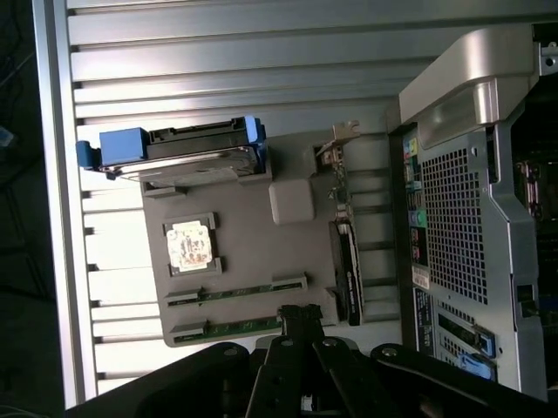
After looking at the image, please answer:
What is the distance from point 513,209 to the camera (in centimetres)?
21.3

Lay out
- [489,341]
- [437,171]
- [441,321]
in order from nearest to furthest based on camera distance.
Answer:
[489,341] < [437,171] < [441,321]

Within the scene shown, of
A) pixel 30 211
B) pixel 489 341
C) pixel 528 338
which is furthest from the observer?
pixel 30 211

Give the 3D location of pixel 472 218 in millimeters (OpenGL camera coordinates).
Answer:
(139, -3, -243)

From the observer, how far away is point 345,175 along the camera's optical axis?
292mm

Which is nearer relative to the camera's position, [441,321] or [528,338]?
[528,338]

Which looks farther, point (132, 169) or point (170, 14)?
point (170, 14)

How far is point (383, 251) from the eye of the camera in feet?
1.23

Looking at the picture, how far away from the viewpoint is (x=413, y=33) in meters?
0.38

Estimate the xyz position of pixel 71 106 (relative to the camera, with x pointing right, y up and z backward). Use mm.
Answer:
(-225, 117, -371)

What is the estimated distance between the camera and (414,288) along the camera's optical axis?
359mm

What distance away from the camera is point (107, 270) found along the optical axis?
0.37 metres

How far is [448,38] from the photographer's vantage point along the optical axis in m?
0.38

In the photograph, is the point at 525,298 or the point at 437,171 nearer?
the point at 525,298

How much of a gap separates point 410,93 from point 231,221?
0.21 m

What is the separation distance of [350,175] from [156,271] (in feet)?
0.77

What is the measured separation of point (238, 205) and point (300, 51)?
0.598 feet

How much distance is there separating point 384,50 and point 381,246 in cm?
21.7

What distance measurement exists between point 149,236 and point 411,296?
28.5 centimetres

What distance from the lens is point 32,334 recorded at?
1176 millimetres

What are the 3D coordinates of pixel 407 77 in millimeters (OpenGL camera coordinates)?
(143, 150, -376)

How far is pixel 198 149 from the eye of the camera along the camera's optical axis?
0.719 feet

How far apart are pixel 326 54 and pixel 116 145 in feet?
0.86
